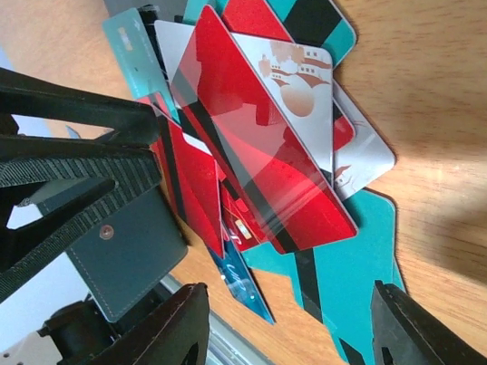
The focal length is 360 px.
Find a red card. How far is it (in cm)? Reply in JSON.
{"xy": [263, 158], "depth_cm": 12.9}
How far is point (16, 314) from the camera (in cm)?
68.1
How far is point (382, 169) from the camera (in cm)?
9.4
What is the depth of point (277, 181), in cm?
13.0
